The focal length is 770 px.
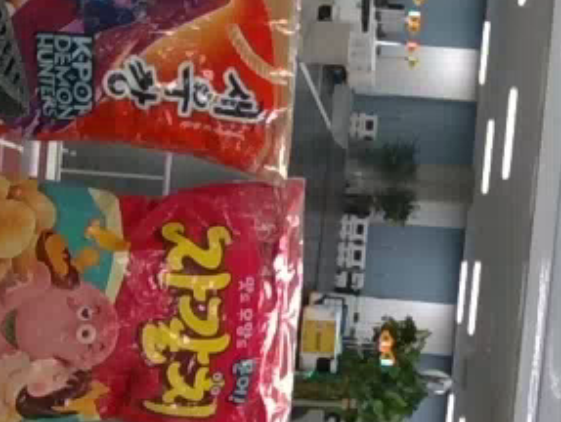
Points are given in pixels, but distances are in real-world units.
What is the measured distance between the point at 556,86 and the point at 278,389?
266 millimetres

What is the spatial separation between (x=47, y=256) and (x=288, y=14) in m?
0.197

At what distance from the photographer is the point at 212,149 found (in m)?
0.471

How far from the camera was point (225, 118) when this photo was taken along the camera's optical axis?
0.462m

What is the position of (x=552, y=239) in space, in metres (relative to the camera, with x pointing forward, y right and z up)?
(0.490, 0.176, -0.018)

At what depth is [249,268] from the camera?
47.2 cm

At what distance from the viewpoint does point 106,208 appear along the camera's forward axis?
1.502 ft

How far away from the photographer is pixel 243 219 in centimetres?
48.1

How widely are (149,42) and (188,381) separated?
19.6 cm

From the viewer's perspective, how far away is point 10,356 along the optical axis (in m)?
0.425

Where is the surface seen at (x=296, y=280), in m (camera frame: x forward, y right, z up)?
(0.506, 0.011, -0.046)

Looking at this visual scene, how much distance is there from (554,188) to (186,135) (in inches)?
9.25

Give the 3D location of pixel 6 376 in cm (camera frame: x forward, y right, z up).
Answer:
(42.6, -15.0, -9.2)

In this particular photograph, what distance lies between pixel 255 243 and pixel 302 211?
44mm

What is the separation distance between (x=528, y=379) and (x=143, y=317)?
0.812 ft

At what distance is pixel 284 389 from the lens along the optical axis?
0.501 meters

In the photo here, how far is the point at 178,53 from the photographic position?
0.448 meters

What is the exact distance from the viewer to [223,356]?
46.1cm
